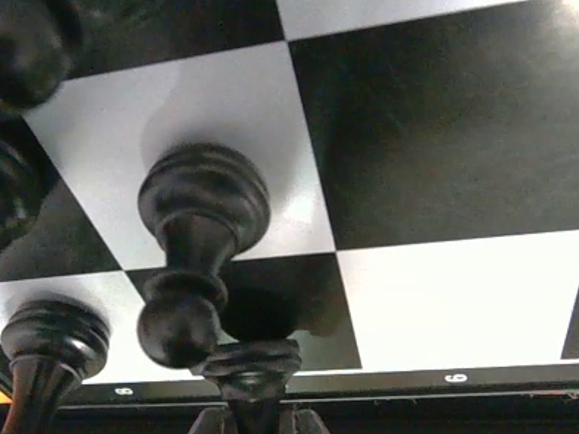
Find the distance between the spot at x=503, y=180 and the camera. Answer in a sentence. Its depth is about 0.067 metres.
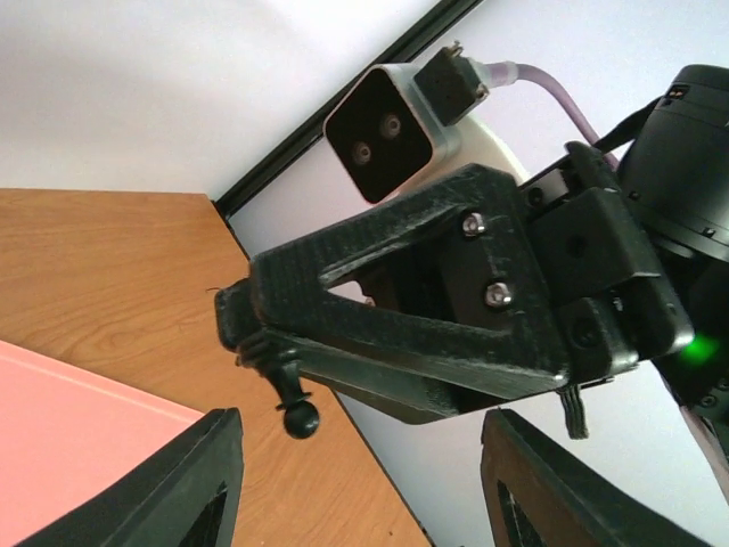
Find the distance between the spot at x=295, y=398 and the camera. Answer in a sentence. Its depth is about 0.096 metres.
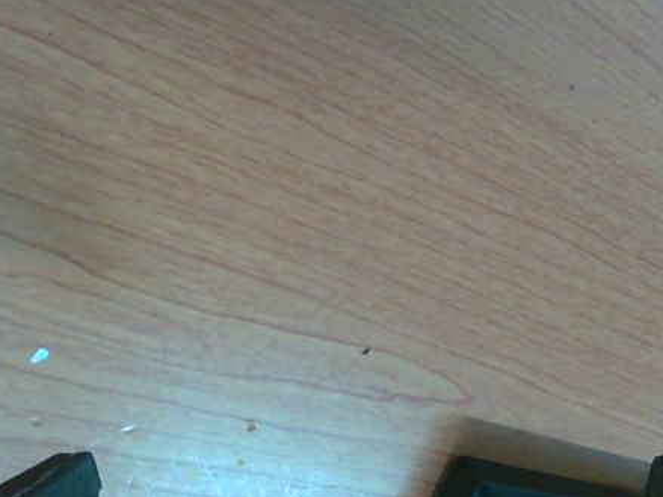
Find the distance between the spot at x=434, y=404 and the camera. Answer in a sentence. Its depth is about 0.161 metres.
